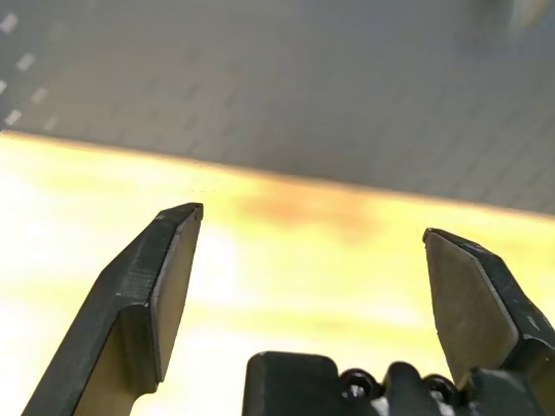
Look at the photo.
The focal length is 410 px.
**In three-dimensional space, how far apart are the spot at (456, 408) and the spot at (246, 16)?**
About 191 mm, straight-line.

**In three-dimensional space, how far apart are the spot at (231, 82) and the spot at (247, 172)?**
About 74 mm, straight-line.

**In three-dimensional space, how far apart are the spot at (390, 239) and the spot at (172, 410)?**
About 165 mm, straight-line.

**Checking: how far is the spot at (231, 82) from my camera right now?**
It's about 229 mm away.

**Of the spot at (246, 16) and the spot at (456, 408), which has the smaller depth?**
The spot at (456, 408) is nearer the lens.

**What's the z-distance of the spot at (247, 172) from the camera?**
That's 288 mm.

